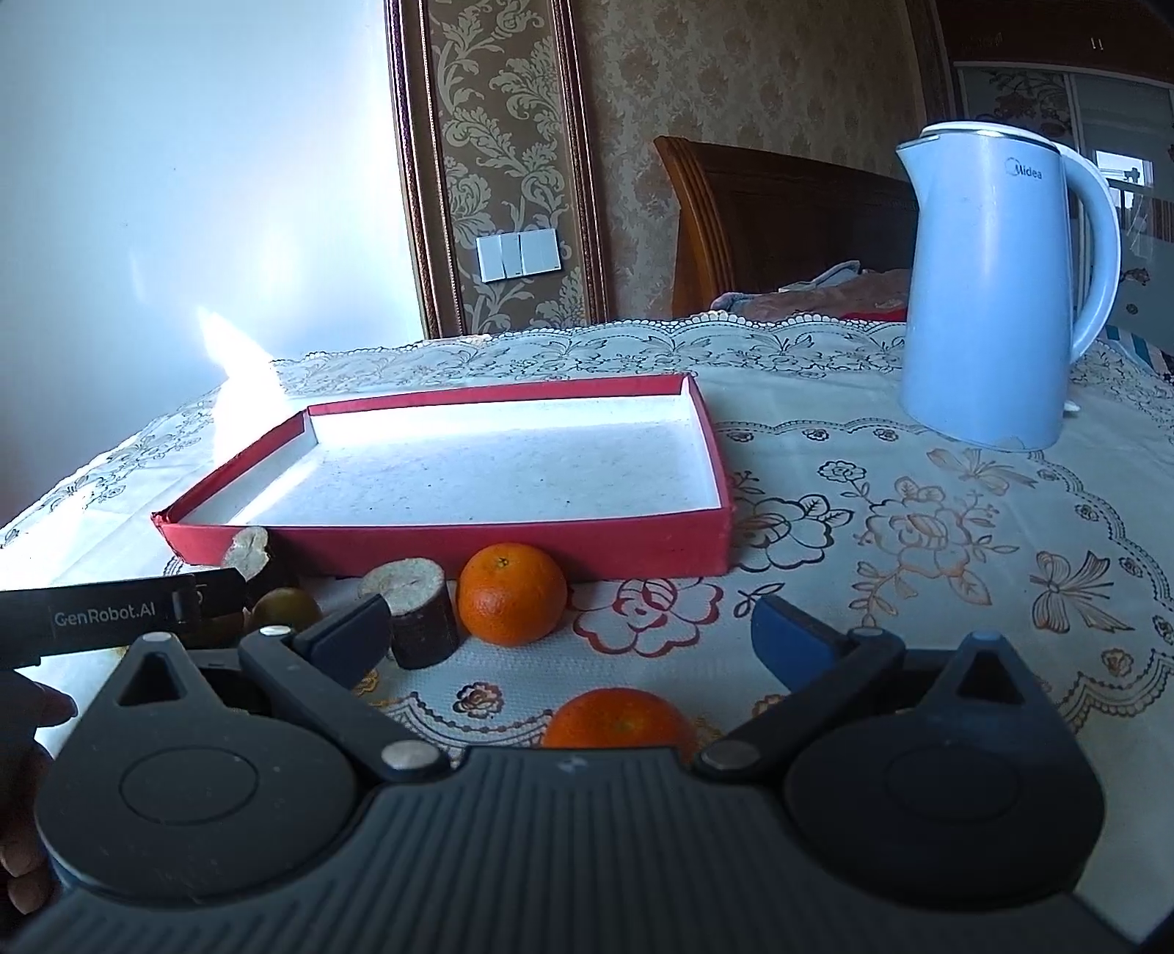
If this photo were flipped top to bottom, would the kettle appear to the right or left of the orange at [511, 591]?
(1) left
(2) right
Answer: 2
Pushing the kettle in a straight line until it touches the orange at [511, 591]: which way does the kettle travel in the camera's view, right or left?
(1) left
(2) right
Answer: 1
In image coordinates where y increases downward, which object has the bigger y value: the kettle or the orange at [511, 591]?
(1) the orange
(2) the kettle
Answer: 1
